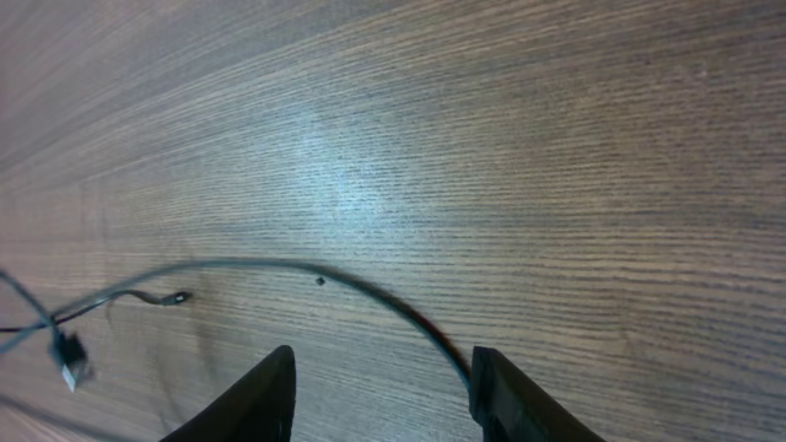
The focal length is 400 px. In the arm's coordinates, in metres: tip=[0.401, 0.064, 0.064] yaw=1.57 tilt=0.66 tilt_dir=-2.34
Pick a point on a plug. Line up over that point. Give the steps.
Plug: pixel (69, 355)
Where the gripper would land: (481, 308)
Gap right in the image ~ -0.384 m
Gap up in the image ~ -0.087 m
Image right, in the arm's axes = (cos(yaw), sin(yaw)) = (cos(1.57), sin(1.57)) = (0.001, 1.000)
Image up, in the arm's axes = (-sin(yaw), cos(yaw)) = (-1.000, 0.001)
Move = gap right * image right + gap up * image up = -0.384 * (0.001, 1.000) + (-0.087) * (-1.000, 0.001) = (0.087, -0.384) m
Goal = tip + move = (0.401, 0.064) + (0.087, -0.384) = (0.488, -0.320) m
Length of the move = sqrt(0.087**2 + (-0.384)**2) = 0.394 m
Lined up to begin with (within 0.02 m)? 0.394 >= 0.02, so no
